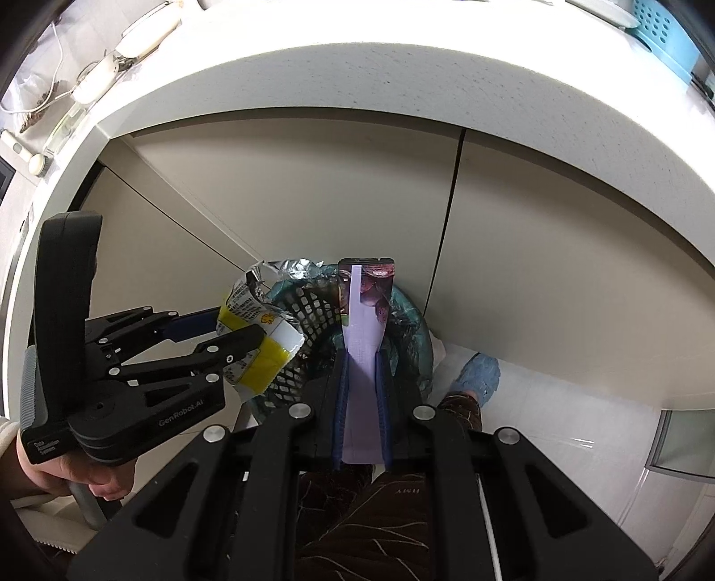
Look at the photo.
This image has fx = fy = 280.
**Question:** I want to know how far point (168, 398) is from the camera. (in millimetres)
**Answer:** 89

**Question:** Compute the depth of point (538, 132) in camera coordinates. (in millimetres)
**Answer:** 80

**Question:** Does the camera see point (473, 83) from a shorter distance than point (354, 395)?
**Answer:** yes

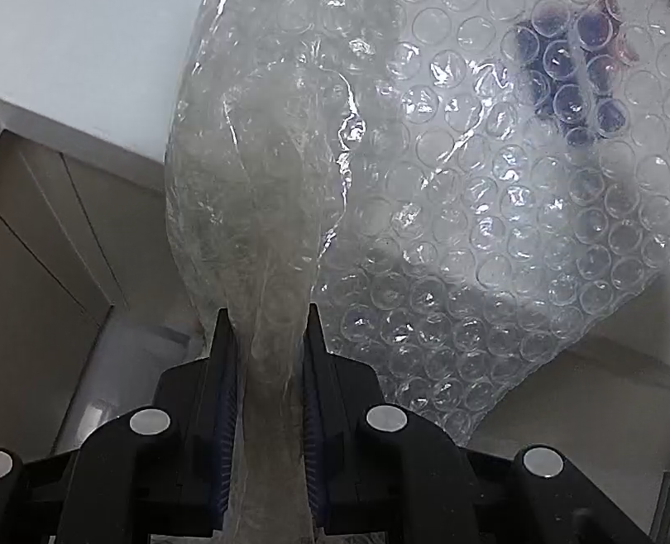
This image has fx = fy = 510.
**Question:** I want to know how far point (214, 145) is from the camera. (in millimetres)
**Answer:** 137

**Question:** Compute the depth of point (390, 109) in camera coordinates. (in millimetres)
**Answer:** 150

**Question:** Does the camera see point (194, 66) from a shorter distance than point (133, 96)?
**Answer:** yes

